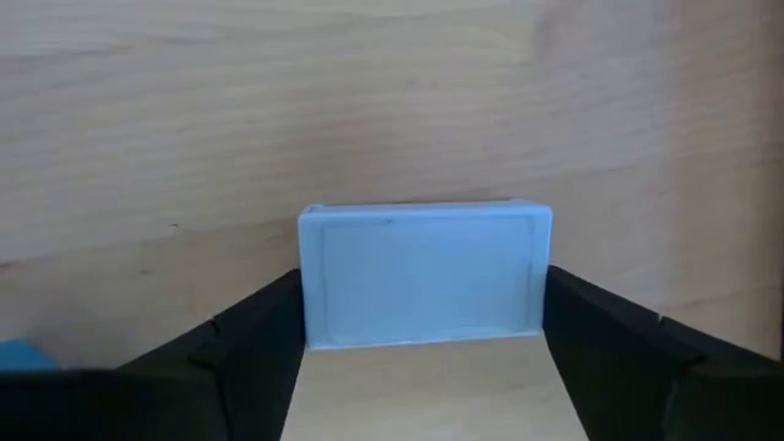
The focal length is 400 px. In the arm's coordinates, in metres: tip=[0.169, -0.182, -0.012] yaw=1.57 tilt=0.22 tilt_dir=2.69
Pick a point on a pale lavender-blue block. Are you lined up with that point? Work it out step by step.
Pale lavender-blue block: pixel (422, 272)
Going straight down, the gripper lands at: (428, 285)
Gap right in the image ≈ -0.004 m
Gap up in the image ≈ 0.007 m
Image right, in the arm's axes = (cos(yaw), sin(yaw)) = (cos(1.57), sin(1.57)) = (0.001, 1.000)
Image up, in the arm's axes = (-sin(yaw), cos(yaw)) = (-1.000, 0.001)
Move = gap right × image right + gap up × image up = -0.004 × (0.001, 1.000) + 0.007 × (-1.000, 0.001) = (-0.007, -0.004) m
New position = tip + move = (0.169, -0.182) + (-0.007, -0.004) = (0.162, -0.186) m
Distance to move = √((-0.007)² + (-0.004)²) = 0.008 m
Lined up (within 0.02 m)? 0.008 < 0.02, so yes
